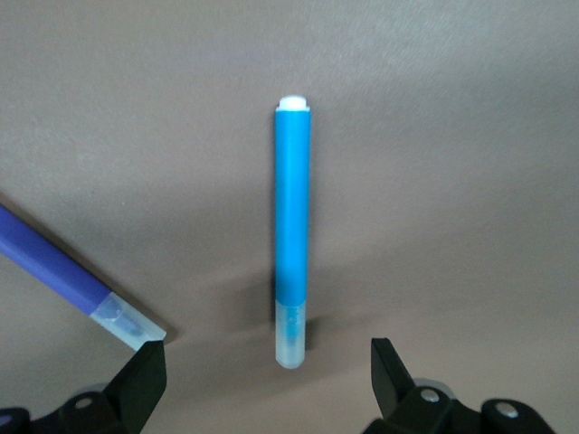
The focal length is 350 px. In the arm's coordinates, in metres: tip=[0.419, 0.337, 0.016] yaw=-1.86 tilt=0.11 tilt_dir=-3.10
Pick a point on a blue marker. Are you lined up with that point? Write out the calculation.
Blue marker: pixel (23, 244)
Going straight down, the gripper lands at: (269, 320)
Gap right in the picture ≈ -0.111 m
Gap up in the picture ≈ 0.048 m
Picture right, in the arm's axes = (cos(yaw), sin(yaw)) = (cos(-1.86), sin(-1.86)) = (-0.285, -0.958)
Picture up, in the arm's axes = (-sin(yaw), cos(yaw)) = (0.958, -0.285)
Move = gap right × picture right + gap up × picture up = -0.111 × (-0.285, -0.958) + 0.048 × (0.958, -0.285) = (0.078, 0.093) m
Goal = tip + move = (0.419, 0.337) + (0.078, 0.093) = (0.497, 0.430) m
Length of the move = √(0.078² + 0.093²) = 0.121 m
Lined up (within 0.02 m)? 0.121 ≥ 0.02, so no
